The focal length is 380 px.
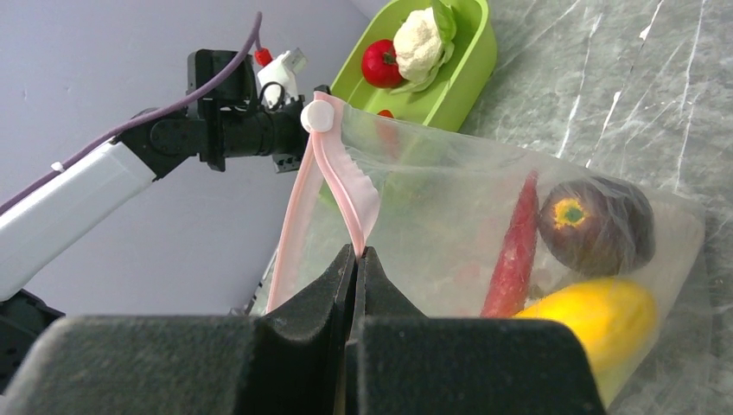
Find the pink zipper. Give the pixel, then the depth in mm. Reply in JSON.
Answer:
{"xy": [333, 173], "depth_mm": 176}

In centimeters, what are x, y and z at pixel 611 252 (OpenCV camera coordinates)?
(17.7, 3.4, 27.6)

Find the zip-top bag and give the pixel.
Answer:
(449, 199)

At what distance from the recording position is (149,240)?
2.267 feet

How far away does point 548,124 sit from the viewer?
0.445 meters

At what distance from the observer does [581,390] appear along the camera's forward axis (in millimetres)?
30

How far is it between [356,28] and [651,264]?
73.4 centimetres

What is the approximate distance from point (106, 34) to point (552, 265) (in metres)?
0.698

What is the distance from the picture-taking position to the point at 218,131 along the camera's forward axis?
0.417 meters

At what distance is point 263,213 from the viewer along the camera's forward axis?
80.2 cm

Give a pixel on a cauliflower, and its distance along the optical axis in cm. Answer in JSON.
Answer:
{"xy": [418, 43], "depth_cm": 55.2}

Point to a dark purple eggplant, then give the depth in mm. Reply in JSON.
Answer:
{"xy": [596, 224], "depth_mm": 274}

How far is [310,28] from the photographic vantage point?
0.761 m

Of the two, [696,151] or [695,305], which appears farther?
[696,151]

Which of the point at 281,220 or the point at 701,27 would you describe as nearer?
the point at 701,27

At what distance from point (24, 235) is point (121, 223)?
34.0cm

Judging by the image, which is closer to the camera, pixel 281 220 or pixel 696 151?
pixel 696 151

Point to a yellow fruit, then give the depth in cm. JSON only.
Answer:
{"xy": [588, 320], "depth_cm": 24.4}

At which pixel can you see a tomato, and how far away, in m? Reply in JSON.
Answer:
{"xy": [378, 62], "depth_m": 0.628}

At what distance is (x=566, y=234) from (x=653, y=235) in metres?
0.080

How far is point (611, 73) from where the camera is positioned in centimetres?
41.3

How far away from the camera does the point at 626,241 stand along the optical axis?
280 mm

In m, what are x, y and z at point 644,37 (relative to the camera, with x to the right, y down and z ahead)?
(0.293, -0.182, 0.401)
